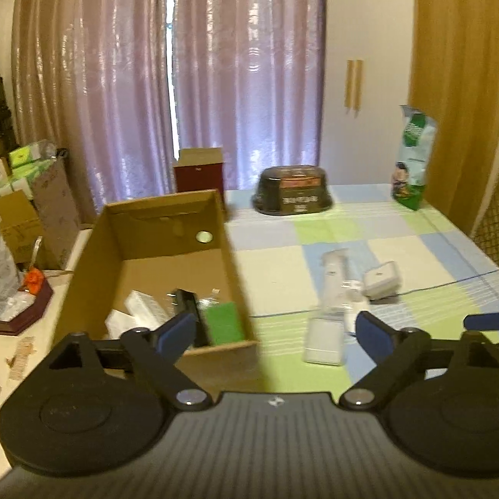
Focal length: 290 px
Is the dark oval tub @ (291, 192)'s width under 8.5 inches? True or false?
true
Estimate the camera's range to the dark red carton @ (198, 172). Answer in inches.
From the viewpoint of this photo, the dark red carton @ (198, 172) is 22.2 inches away.
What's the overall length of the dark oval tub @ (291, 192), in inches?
The estimated length of the dark oval tub @ (291, 192) is 7.1 inches.
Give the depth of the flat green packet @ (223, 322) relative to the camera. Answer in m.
Looking through the camera, the flat green packet @ (223, 322) is about 0.269 meters away.
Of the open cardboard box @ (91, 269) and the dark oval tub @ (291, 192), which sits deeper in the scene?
As for the open cardboard box @ (91, 269) and the dark oval tub @ (291, 192), the farther away is the dark oval tub.
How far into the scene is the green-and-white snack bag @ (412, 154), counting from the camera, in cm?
Looking through the camera, the green-and-white snack bag @ (412, 154) is about 66.5 centimeters away.
